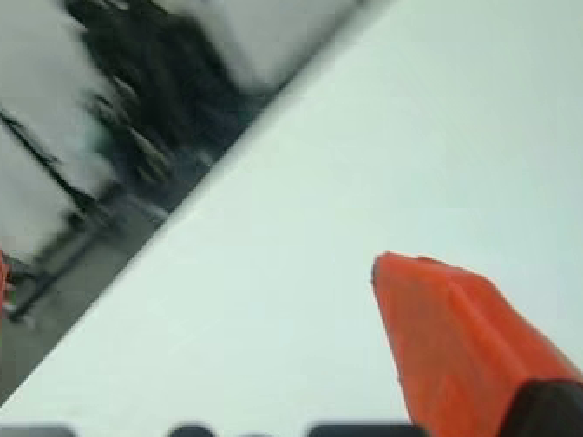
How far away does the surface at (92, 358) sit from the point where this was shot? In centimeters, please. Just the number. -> 51.6
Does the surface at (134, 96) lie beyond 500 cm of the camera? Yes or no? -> No.
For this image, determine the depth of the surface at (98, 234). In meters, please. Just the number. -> 3.162
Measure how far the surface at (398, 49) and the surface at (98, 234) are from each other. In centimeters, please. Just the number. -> 275.6
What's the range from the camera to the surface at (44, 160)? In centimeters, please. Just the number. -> 304.9
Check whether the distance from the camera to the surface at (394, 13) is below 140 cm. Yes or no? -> Yes.
